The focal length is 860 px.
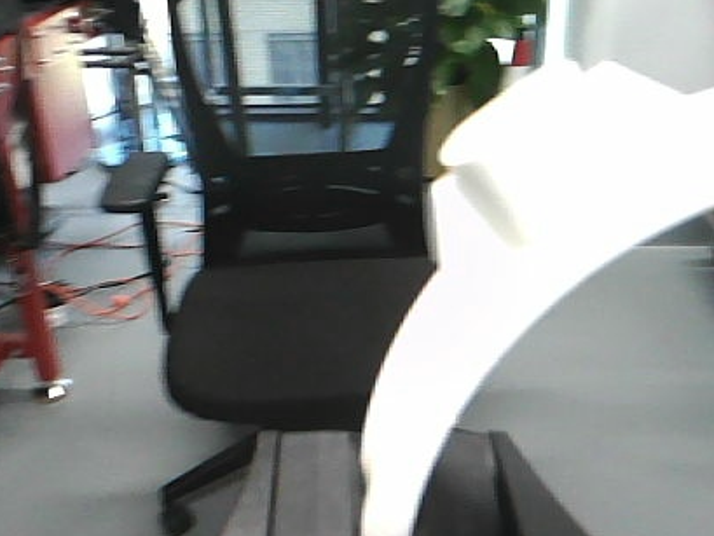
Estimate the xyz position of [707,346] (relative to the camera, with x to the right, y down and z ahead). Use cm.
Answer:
(80.1, 18.0, 196.8)

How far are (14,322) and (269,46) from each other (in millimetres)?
1075

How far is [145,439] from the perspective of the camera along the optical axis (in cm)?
177.4

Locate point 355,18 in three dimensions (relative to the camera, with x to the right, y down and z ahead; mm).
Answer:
(-3, -437, 1513)

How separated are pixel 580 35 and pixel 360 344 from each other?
4.723 feet

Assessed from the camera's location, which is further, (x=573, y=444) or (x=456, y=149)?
(x=573, y=444)

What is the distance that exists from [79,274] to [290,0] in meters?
1.183

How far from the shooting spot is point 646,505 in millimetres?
1552

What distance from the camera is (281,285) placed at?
59.63 inches

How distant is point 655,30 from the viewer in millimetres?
2049

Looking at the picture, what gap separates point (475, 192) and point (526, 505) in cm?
3.3

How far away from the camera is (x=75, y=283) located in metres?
2.337

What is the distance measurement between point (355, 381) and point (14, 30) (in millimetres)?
1007

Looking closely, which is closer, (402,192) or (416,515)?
(416,515)

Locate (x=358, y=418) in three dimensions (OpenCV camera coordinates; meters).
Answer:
(0.002, 0.214, 1.235)

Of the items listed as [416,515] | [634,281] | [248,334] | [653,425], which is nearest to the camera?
[416,515]

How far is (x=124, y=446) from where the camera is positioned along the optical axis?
5.779 ft

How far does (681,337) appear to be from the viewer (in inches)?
78.72

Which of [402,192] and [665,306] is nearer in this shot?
[402,192]

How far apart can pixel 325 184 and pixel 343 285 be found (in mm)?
199

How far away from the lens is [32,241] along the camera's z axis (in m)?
1.708

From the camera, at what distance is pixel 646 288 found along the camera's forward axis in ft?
7.205

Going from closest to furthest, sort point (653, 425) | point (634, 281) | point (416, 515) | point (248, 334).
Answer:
point (416, 515)
point (248, 334)
point (653, 425)
point (634, 281)
